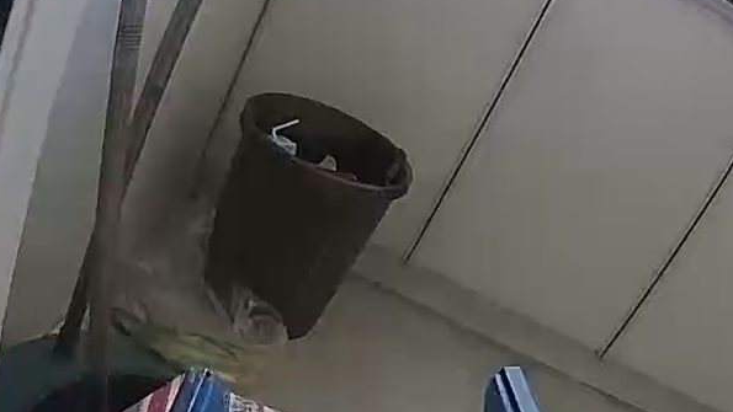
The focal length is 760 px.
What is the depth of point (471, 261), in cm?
130.1
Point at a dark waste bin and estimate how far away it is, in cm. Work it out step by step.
Position in the image: (290, 225)
Endpoints: (227, 172), (362, 250)
Apparent size = √((362 - 227)² + (250 - 172)²) = 156 px
Actual size ≈ 21.5 cm
Depth = focal length · actual size / apparent size = 760 · 21.5 / 156 = 104.7 cm
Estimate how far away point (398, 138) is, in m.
1.238
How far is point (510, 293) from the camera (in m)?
1.311
